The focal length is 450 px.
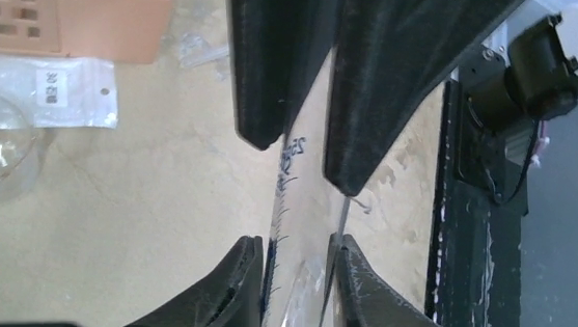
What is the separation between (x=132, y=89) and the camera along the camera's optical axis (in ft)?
1.220

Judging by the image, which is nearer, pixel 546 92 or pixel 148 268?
pixel 148 268

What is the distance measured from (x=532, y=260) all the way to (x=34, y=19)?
1.725 ft

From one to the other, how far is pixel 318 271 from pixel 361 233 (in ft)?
1.006

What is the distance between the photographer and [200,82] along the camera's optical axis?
1.309 ft

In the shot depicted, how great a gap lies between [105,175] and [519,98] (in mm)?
408

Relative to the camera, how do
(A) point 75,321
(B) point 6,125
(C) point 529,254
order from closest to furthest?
1. (A) point 75,321
2. (B) point 6,125
3. (C) point 529,254

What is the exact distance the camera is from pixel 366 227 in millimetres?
419

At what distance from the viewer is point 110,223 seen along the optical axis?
1.091 ft

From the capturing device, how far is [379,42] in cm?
7.7

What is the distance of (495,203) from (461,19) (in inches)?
17.60

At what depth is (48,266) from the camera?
0.308 meters

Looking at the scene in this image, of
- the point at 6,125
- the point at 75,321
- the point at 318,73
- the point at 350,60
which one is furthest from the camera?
the point at 6,125

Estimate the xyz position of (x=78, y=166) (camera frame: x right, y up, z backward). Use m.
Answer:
(-0.153, -0.002, -0.337)

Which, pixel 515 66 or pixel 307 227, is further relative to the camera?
pixel 515 66

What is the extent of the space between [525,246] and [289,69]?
486 mm

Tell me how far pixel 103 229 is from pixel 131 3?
158 millimetres

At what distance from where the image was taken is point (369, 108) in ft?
0.278

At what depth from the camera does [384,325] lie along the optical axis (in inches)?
2.92

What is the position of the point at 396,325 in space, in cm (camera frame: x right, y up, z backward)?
(1.8, -2.8, -7.4)

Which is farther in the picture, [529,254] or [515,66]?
[529,254]

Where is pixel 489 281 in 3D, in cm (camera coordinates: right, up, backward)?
(21.0, -12.4, -44.8)

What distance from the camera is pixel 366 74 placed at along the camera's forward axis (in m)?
0.080
